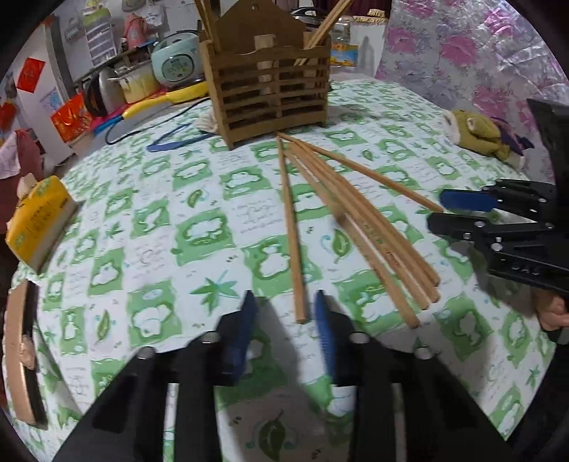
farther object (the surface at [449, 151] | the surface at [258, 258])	The surface at [449, 151]
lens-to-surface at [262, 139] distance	24.6 centimetres
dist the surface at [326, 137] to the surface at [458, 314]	23.6 centimetres
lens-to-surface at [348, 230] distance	15.5 centimetres
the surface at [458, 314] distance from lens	11.0 centimetres
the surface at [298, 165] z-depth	20.4 centimetres
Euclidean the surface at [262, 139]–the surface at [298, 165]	7.7 centimetres
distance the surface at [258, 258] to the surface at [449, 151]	31.1 centimetres
